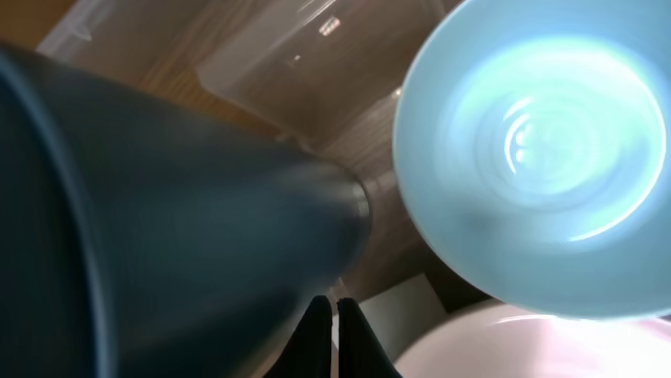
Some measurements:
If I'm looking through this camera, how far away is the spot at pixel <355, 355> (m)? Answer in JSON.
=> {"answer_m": 0.062}
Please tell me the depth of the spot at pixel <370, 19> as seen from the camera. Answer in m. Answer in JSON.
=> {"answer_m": 0.197}
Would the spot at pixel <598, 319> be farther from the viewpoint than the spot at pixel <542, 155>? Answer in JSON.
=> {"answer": false}
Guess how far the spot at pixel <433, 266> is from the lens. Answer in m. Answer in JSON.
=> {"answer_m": 0.192}
